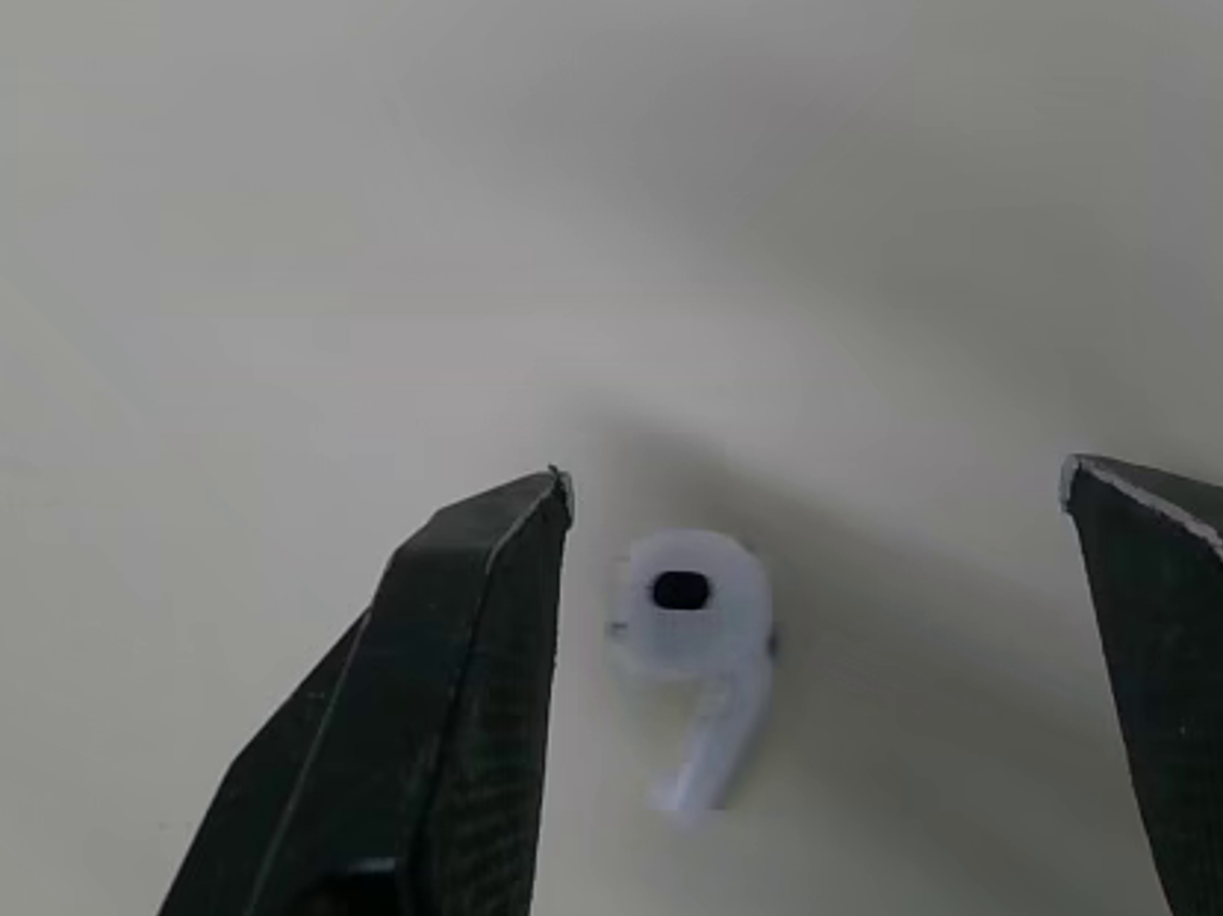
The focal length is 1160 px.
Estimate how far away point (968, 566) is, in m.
0.115
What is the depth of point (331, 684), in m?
0.069
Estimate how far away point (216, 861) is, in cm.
6.2
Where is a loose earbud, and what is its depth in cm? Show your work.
Pixel: (691, 649)
Edges: (691, 528), (691, 820)
Span in pixels = 820 − 528 = 292 px
True span ≈ 2.9 cm
Distance = focal length × true span / span in pixels = 1160 × 2.9 / 292 = 11.5 cm
